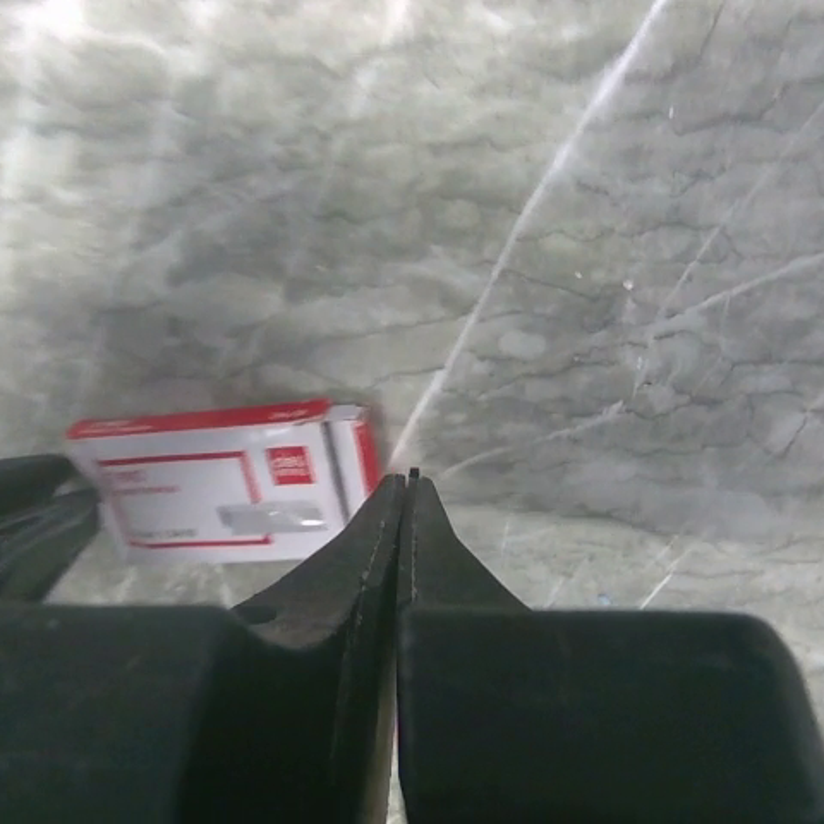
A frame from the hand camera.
If the gripper moves 2 centimetres in the direction it points, is it still short of the red-and-white box at (256,481), or not? Reply YES or NO.
NO

Tell me whether the red-and-white box at (256,481) sits left of the fingers. Reply YES or NO.
YES

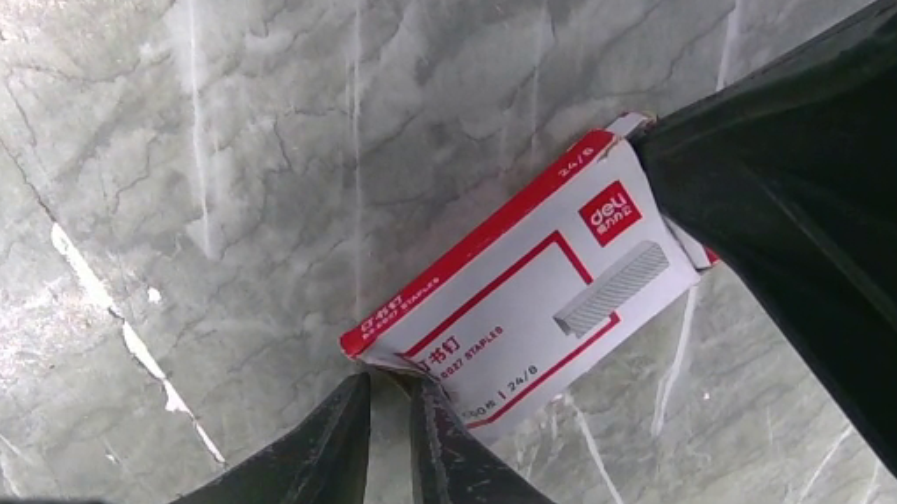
Tell me whether the red-and-white box at (560,276) sits left of the fingers. Reply YES or NO.
NO

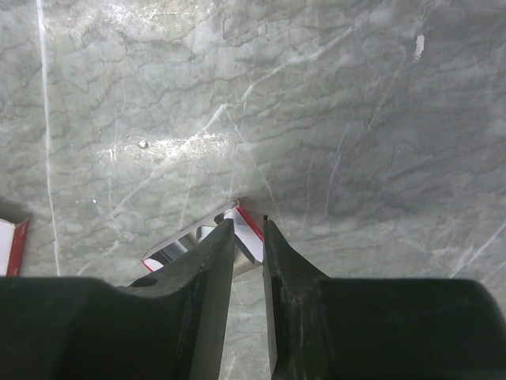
Tell me whether the red-and-white box at (14,221) sits left of the fingers. Reply YES or NO.
YES

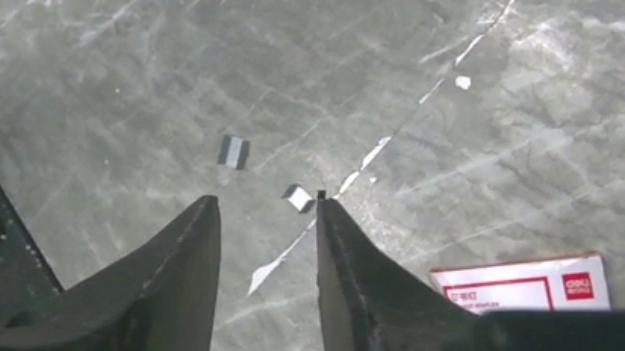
Tell me whether the pink-and-white box at (560,283) sits left of the fingers. Reply YES or NO.
NO

